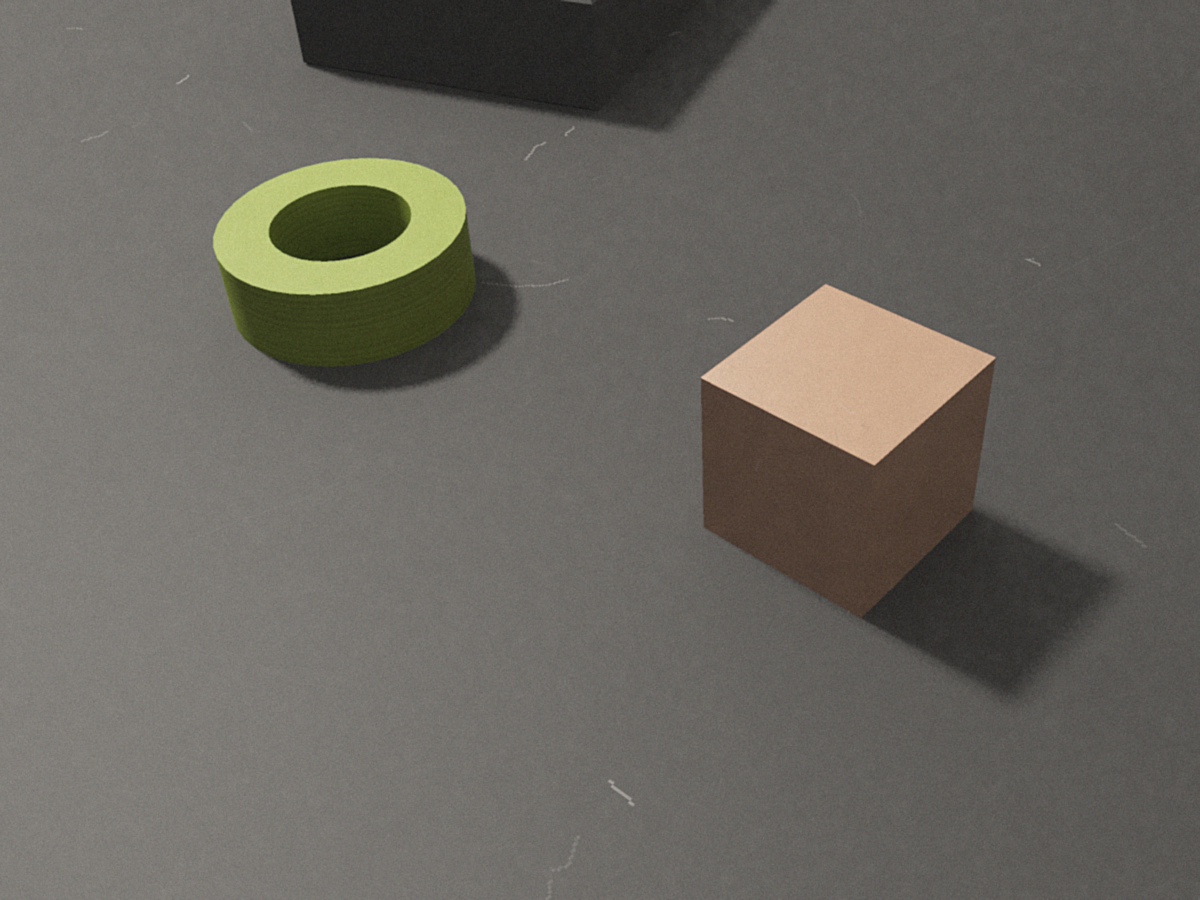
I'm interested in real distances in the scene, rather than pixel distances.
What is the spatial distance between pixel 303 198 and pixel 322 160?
0.178 feet

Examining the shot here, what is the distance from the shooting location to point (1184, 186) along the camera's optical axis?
0.344 metres

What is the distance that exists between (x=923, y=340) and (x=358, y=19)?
0.226 metres

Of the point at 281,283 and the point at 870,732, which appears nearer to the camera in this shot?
the point at 870,732

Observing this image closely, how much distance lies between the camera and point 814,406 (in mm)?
235

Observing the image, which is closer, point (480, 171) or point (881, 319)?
point (881, 319)

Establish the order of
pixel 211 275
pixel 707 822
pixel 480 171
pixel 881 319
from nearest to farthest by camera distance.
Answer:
pixel 707 822, pixel 881 319, pixel 211 275, pixel 480 171

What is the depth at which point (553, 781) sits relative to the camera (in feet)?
0.737

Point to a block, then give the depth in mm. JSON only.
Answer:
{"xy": [843, 445], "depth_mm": 227}

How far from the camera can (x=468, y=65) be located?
0.398 m

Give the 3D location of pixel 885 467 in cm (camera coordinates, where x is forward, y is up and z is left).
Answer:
(22.7, -0.3, -4.5)

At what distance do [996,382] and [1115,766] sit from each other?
9.5cm

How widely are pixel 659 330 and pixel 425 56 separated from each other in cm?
13.8

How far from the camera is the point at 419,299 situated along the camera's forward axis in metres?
0.307

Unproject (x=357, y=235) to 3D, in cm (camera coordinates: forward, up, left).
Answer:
(34.0, 5.1, 5.8)

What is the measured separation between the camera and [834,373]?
241 mm

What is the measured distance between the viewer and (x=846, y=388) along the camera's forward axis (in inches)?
9.36

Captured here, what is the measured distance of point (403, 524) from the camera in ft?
0.889
